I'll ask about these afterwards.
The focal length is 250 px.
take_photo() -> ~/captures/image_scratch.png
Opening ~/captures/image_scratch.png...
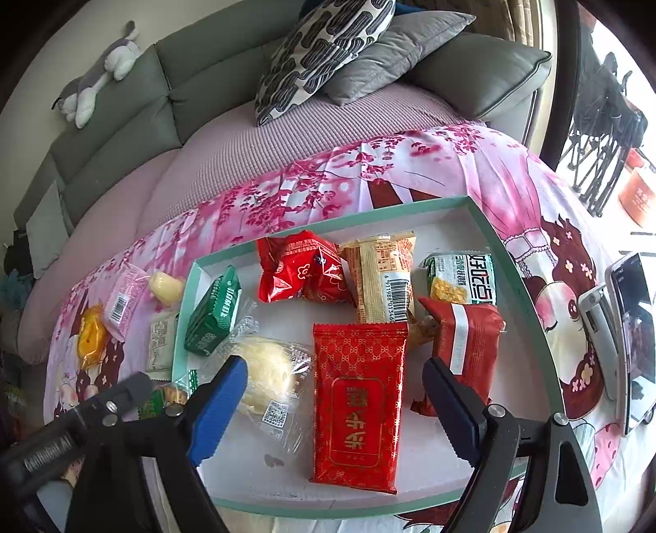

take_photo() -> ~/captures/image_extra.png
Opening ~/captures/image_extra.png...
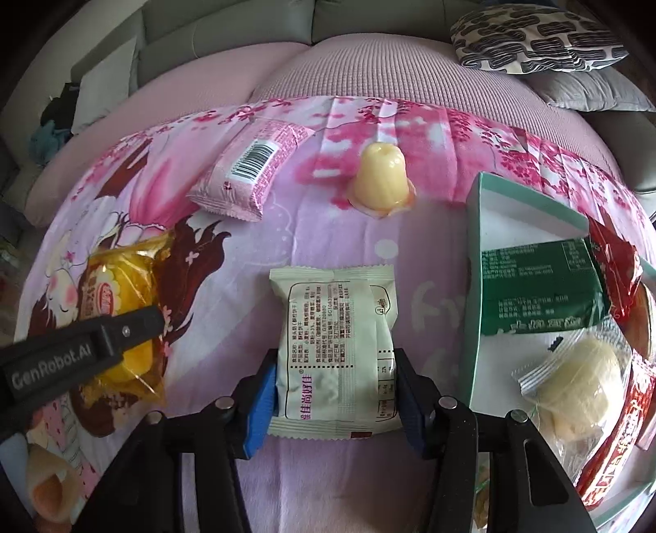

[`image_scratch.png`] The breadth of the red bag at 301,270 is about 6.3 cm.
